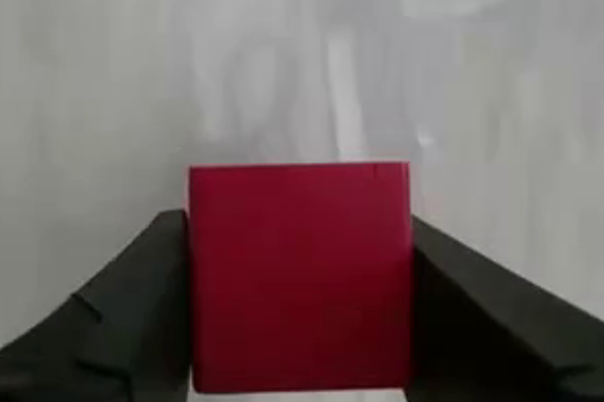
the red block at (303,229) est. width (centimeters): 2.9
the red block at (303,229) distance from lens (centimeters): 8.7
